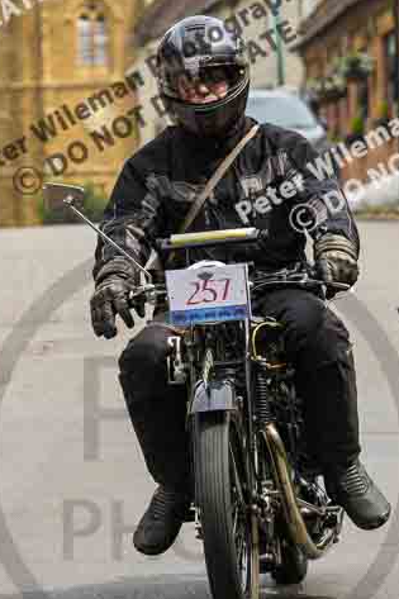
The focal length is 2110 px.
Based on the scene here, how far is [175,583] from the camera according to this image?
25.1 ft

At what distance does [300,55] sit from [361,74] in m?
14.0

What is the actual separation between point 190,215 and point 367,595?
1426 mm

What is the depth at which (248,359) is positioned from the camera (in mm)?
6565

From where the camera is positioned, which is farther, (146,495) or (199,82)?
(146,495)

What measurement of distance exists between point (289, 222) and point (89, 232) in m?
24.0

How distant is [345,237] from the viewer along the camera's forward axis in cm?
685

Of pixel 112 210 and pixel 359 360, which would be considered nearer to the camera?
pixel 112 210

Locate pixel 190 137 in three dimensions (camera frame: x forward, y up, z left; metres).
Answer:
(7.00, 0.54, 0.03)

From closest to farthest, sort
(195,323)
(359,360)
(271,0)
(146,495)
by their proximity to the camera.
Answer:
(195,323)
(146,495)
(359,360)
(271,0)

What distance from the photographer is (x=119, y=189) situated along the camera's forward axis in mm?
6985

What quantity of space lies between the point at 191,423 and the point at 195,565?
179cm

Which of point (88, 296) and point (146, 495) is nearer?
point (146, 495)

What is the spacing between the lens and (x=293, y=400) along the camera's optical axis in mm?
6898

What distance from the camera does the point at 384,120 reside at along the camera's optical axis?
45.5 meters

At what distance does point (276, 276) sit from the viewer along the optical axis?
264 inches

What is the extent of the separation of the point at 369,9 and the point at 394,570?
4090cm

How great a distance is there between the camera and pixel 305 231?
22.8 ft

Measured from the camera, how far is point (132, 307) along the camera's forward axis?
6789mm

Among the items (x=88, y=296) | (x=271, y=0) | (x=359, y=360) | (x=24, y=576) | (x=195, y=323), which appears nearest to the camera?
(x=195, y=323)

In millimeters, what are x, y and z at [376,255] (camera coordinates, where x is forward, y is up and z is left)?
(23498, 493, -1973)

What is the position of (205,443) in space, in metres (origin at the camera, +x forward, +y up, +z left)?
(6.29, -0.43, -0.02)

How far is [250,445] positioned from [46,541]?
228 centimetres
